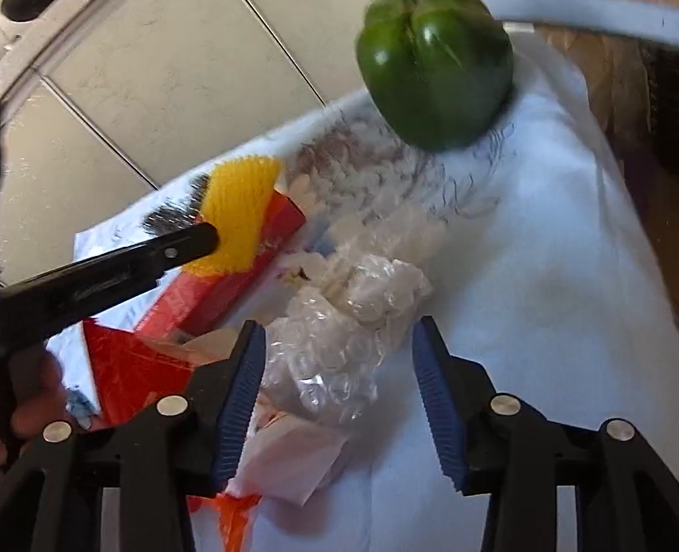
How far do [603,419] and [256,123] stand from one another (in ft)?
2.701

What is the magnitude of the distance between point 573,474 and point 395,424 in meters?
0.093

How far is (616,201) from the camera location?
0.455 ft

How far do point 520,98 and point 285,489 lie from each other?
0.222 m

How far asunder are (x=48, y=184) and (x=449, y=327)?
77.6 cm

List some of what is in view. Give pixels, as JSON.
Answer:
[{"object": "crumpled clear bubble wrap", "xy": [344, 324]}]

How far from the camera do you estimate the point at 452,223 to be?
0.624 ft

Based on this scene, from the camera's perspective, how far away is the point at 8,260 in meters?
0.624

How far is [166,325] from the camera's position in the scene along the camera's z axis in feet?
0.756

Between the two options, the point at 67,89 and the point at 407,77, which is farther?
the point at 67,89

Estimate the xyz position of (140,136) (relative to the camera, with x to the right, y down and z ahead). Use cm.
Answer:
(-38.5, -25.8, 67.7)

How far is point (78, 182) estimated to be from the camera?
64.8 centimetres

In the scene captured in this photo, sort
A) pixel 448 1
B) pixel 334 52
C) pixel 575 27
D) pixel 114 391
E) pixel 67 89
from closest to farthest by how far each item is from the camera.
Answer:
pixel 448 1
pixel 114 391
pixel 575 27
pixel 67 89
pixel 334 52

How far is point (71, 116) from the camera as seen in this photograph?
22.93 inches

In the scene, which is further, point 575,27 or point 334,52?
point 334,52

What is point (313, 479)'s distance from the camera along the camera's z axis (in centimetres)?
13.9

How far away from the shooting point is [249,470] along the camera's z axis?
128 mm

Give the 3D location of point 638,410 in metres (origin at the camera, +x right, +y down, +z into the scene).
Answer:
(0.097, 0.048, 0.101)
